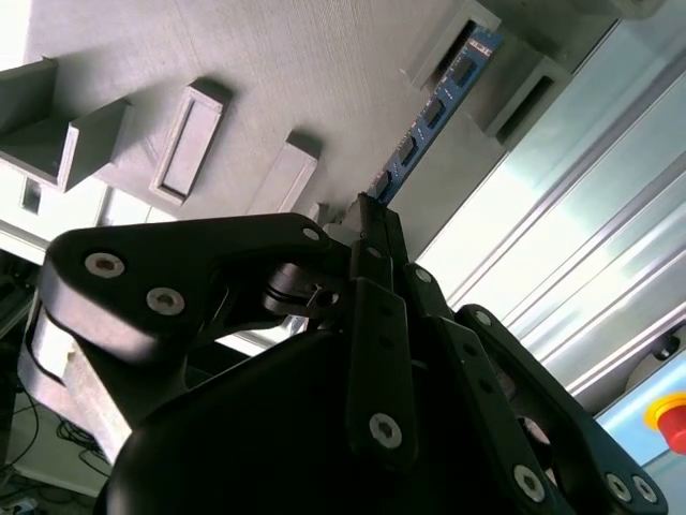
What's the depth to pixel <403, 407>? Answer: Approximately 0.071m
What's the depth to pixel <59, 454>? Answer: Approximately 1.745m
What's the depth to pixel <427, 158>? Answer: Approximately 0.202m
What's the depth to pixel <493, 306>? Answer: Approximately 0.255m
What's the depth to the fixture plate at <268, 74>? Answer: Approximately 0.183m
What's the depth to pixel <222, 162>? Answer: Approximately 0.206m
